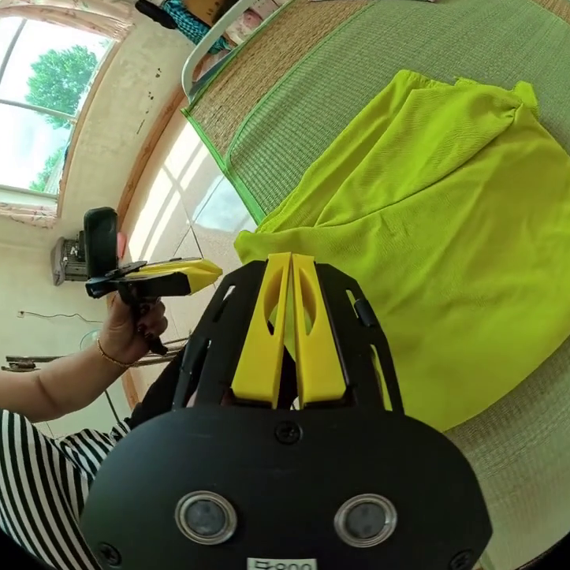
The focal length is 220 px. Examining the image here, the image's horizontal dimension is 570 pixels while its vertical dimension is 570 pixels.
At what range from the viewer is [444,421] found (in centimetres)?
20.1

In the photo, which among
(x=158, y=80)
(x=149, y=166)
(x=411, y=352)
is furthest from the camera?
(x=149, y=166)

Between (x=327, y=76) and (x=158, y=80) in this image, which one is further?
(x=158, y=80)

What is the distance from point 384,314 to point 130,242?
376.4 centimetres

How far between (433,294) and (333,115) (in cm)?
31.4

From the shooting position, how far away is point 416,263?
220 millimetres

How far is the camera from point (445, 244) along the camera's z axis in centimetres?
19.7

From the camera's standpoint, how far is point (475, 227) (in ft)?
0.58

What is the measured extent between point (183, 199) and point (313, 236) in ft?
6.88

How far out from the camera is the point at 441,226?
19.7 centimetres

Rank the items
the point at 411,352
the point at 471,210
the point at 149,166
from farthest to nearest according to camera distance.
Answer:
the point at 149,166, the point at 411,352, the point at 471,210

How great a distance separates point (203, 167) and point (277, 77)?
1654mm

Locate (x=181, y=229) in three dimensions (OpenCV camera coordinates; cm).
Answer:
(-98.5, -51.2, 193.6)

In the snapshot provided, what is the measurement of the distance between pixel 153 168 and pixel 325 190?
3268 millimetres

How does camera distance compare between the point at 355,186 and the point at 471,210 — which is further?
the point at 355,186

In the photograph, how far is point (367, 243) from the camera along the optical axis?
25.0 cm

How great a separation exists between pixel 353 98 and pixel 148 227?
114.41 inches

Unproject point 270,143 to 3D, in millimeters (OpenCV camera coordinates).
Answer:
(-30, -269, 373)

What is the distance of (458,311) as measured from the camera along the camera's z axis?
0.20 meters

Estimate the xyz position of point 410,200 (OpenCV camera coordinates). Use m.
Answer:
(0.141, -0.092, 0.214)

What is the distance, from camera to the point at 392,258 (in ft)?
0.77

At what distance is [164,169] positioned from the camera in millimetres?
2281

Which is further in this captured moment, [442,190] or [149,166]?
[149,166]
